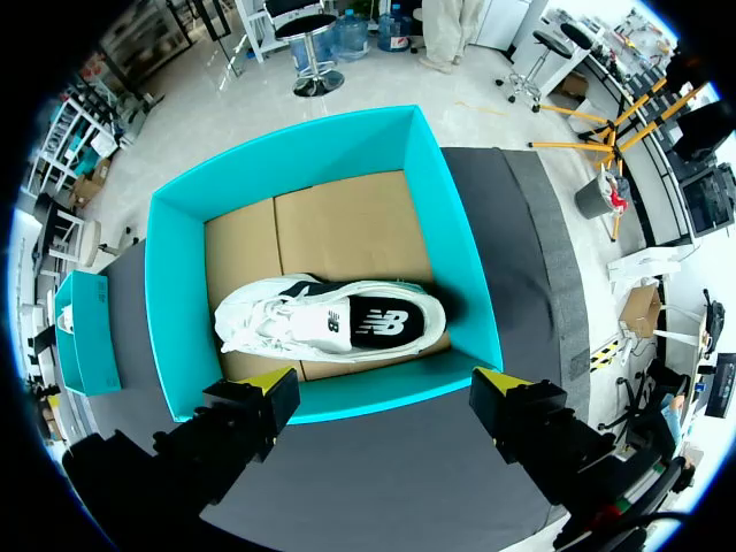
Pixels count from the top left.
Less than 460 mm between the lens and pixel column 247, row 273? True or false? True
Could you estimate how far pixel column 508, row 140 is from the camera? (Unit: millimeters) 1277 mm
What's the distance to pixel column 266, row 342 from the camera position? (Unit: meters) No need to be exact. 0.23 m
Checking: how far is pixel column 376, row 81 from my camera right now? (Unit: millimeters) 1309 mm
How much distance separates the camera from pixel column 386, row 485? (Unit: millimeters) 299 mm
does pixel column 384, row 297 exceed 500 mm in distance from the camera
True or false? False
